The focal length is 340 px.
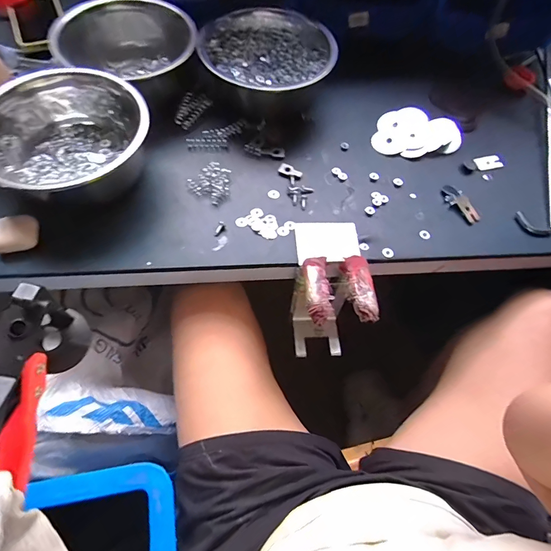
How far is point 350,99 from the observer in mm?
523

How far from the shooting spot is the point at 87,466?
1.624 feet

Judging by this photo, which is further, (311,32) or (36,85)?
(311,32)

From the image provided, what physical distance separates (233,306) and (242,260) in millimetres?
78

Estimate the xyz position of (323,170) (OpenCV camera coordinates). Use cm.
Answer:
(6.6, -14.4, 47.3)

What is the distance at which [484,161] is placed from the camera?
51.4 cm

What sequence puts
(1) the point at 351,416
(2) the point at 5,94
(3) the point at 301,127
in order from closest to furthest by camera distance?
(2) the point at 5,94 < (3) the point at 301,127 < (1) the point at 351,416

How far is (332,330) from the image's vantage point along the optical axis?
1.631 feet

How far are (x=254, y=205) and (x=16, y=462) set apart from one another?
33.8 cm

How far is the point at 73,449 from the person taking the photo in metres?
0.487

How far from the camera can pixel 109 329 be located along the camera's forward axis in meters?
0.490

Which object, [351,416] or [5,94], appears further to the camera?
[351,416]

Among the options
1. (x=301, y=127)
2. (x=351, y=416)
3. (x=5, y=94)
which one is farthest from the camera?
(x=351, y=416)

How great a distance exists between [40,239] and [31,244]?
0.063ft

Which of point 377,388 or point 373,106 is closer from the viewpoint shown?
point 373,106

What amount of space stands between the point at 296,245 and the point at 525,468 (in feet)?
0.971

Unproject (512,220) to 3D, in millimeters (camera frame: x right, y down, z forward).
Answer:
(314, -72, 454)

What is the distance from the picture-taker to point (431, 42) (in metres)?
0.502

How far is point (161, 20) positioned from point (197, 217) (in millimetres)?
293

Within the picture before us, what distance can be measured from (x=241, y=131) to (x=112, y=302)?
33.1cm

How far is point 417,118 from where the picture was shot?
20.23 inches

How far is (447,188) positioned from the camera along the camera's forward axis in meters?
0.468

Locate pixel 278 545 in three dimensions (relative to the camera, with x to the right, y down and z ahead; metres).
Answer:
(0.003, 0.268, 0.331)
